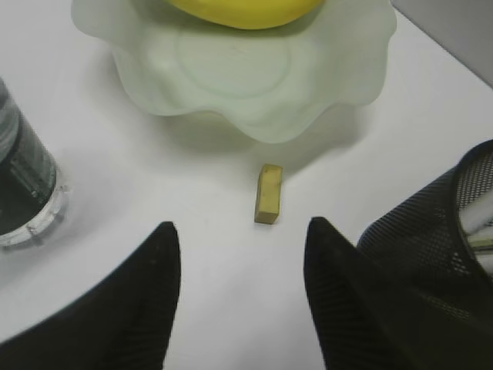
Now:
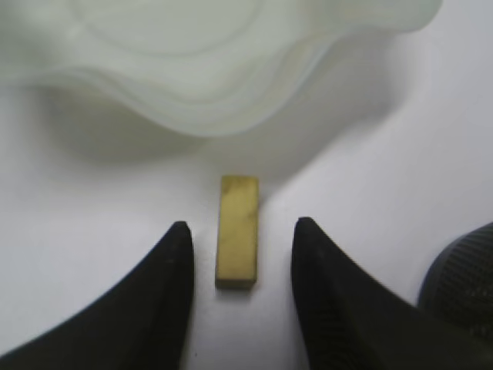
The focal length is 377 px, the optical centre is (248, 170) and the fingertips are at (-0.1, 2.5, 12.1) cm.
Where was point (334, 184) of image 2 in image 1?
[322, 177]
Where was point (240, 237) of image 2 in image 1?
[272, 193]
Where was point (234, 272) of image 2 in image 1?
[268, 208]
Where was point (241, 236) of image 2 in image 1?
[273, 192]
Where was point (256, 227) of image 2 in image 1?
[280, 191]
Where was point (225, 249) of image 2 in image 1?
[263, 198]
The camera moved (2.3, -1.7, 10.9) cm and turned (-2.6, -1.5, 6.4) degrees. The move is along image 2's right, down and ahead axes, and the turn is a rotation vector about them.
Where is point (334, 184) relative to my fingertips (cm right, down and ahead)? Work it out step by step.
Match in image 1: (322, 177)
Lens distortion: small
Corrected for the turn = (322, 177) rotated by (2.6, 1.5, -6.4) degrees = (332, 151)
Shift in y = 151 − 184 = -33 px
Pixels from centre = 151 − 170 = -19 px
Depth = (focal length × move down − pixels from centre × move ahead) ÷ shift = (377 × (-1.7) − (-19) × 10.9) ÷ (-33) = (-640.9 − (-207.1)) ÷ (-33) = -433.8 ÷ (-33) = 13.1 cm
Right of the camera = (x − centre x) × depth ÷ focal length = (334 − 248) × 13.1 ÷ 377 = 3.0 cm
Down from the camera = (y − centre y) × depth ÷ focal length = (184 − 170) × 13.1 ÷ 377 = 0.5 cm
From the fingertips = (right, down, depth) − fingertips = (3.0, 0.5, 13.1) − (-0.1, 2.5, 12.1) = (3.1, -2.0, 1.0) cm
Between the fingers? no
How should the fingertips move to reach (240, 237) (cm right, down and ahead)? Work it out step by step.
Match in image 1: (272, 193)
Lens distortion: small
Corrected for the turn = (272, 193) rotated by (2.6, 1.5, -6.4) degrees = (283, 173)
Shift in y = 173 − 237 = -64 px
Pixels from centre = 173 − 170 = 3 px
Depth = (focal length × move down − pixels from centre × move ahead) ÷ shift = (377 × (-1.7) − 3 × 10.9) ÷ (-64) = (-640.9 − 32.7) ÷ (-64) = -673.6 ÷ (-64) = 10.5 cm
Right of the camera = (x − centre x) × depth ÷ focal length = (240 − 248) × 10.5 ÷ 377 = -0.2 cm
Down from the camera = (y − centre y) × depth ÷ focal length = (237 − 170) × 10.5 ÷ 377 = 1.9 cm
From the fingertips = (right, down, depth) − fingertips = (-0.2, 1.9, 10.5) − (-0.1, 2.5, 12.1) = (-0.1, -0.6, -1.6) cm
Between the fingers? maybe
